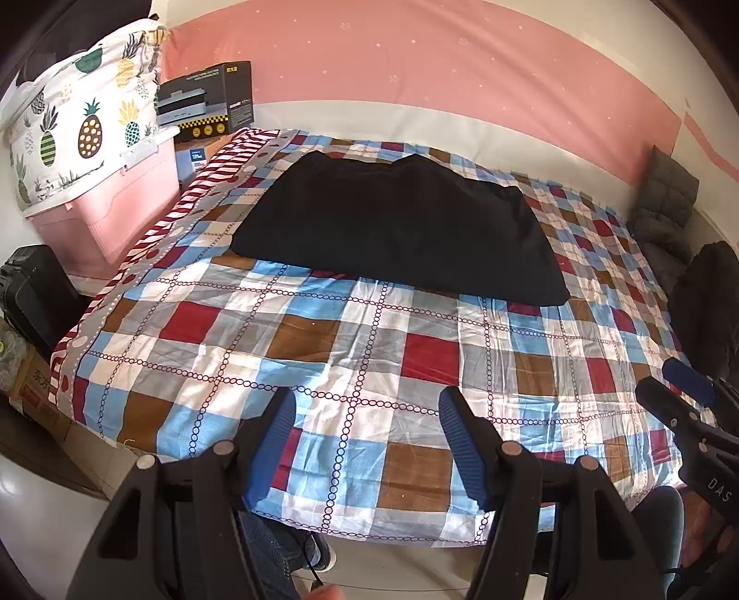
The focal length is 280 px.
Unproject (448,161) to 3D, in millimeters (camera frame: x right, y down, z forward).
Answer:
(254, -482, 760)

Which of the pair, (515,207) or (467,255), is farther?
(515,207)

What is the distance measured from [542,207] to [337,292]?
73.0cm

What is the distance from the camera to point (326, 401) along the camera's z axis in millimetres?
283

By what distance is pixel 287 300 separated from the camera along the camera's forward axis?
1.205 ft

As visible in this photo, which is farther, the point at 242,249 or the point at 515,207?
the point at 515,207

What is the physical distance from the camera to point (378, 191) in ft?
1.413

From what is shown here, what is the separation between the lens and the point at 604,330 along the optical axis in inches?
16.10

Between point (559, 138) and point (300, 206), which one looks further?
point (559, 138)

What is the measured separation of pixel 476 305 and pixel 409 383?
0.591ft

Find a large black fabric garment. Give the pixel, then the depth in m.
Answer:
(397, 222), 0.398 m

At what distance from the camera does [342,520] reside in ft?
0.706

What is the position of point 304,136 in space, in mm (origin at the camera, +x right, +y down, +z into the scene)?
(-198, -577, 764)

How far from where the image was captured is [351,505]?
0.726 feet

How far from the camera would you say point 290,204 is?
1.396 ft

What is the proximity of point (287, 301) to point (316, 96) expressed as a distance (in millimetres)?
782

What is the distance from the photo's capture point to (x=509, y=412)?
0.295 m

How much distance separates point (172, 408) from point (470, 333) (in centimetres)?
38.4
